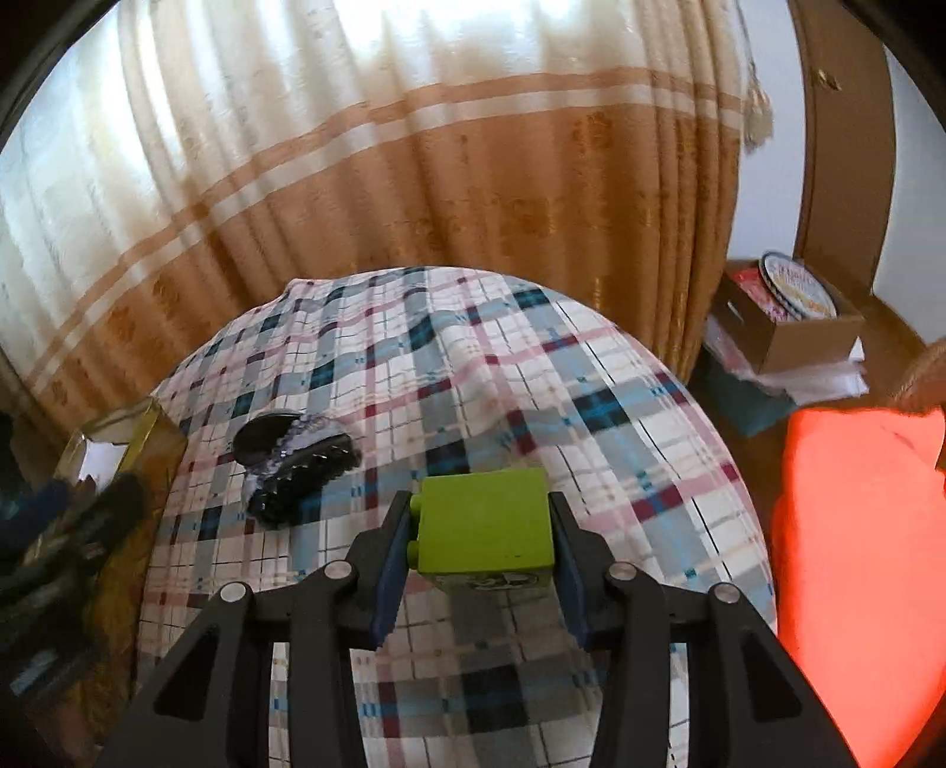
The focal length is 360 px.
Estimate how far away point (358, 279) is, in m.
0.334
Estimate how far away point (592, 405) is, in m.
0.168
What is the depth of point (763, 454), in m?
0.714
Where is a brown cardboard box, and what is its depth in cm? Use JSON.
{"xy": [770, 345], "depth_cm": 54.1}
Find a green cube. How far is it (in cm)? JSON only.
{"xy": [484, 529], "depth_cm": 9.6}
